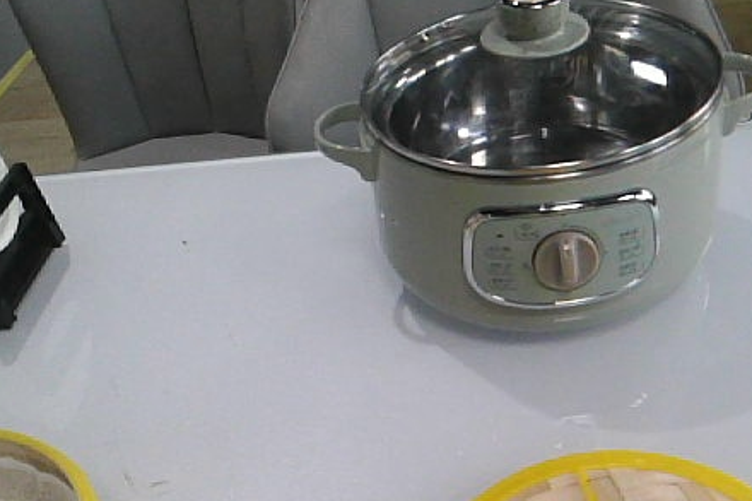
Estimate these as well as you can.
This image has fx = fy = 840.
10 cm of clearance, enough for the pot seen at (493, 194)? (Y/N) N.
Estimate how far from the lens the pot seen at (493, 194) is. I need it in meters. It's 0.492 m away.
